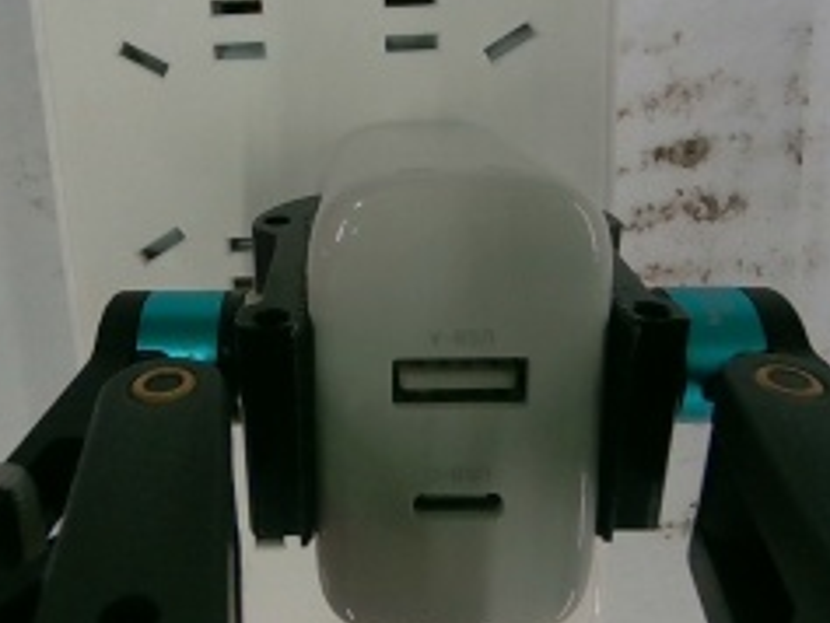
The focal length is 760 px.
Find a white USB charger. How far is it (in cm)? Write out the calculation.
Pixel: (460, 323)
Edge pixels: (316, 378), (600, 378)
Apparent size = 600 - 316 = 284 px
True size: about 3.0 cm
Distance = focal length * true size / apparent size = 760 * 3.0 / 284 = 8.0 cm
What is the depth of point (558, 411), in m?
0.080
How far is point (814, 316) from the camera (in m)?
0.148
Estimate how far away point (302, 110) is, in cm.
11.4
